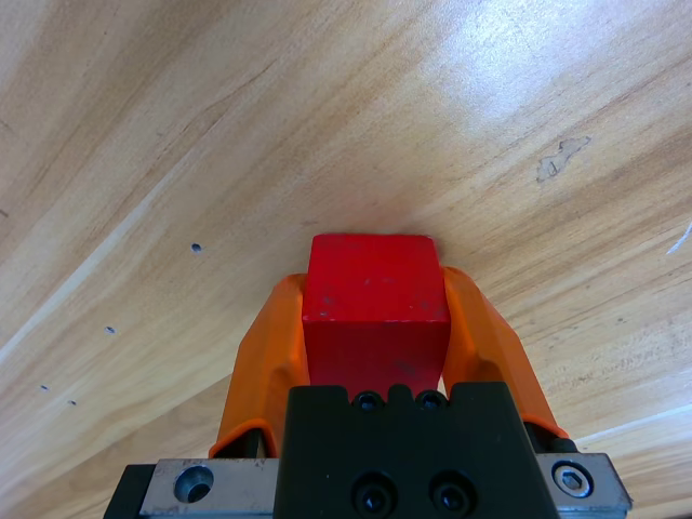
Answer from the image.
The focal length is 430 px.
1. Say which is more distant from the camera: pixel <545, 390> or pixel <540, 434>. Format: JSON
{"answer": "pixel <545, 390>"}
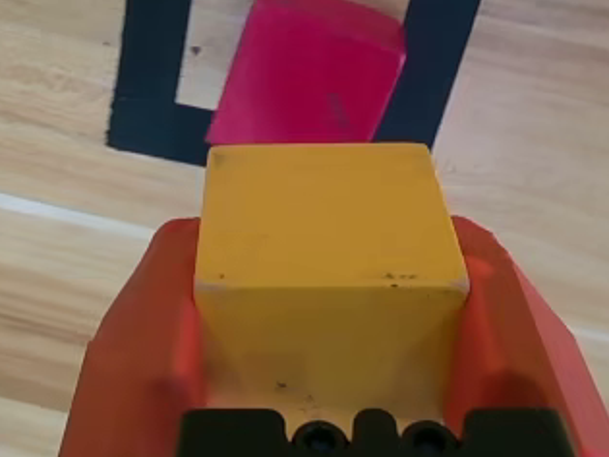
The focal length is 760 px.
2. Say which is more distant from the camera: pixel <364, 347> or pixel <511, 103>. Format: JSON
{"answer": "pixel <511, 103>"}
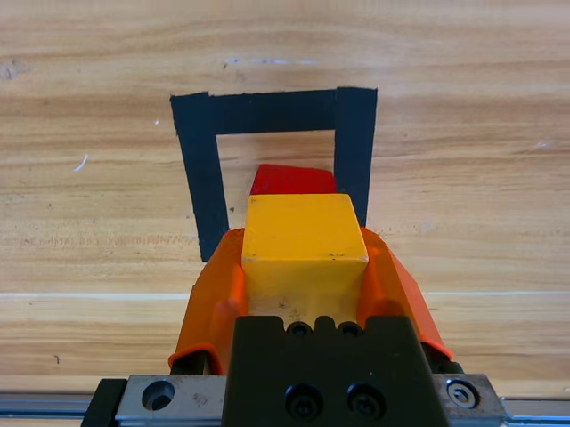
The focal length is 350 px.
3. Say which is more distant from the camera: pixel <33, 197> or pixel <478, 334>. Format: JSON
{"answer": "pixel <478, 334>"}
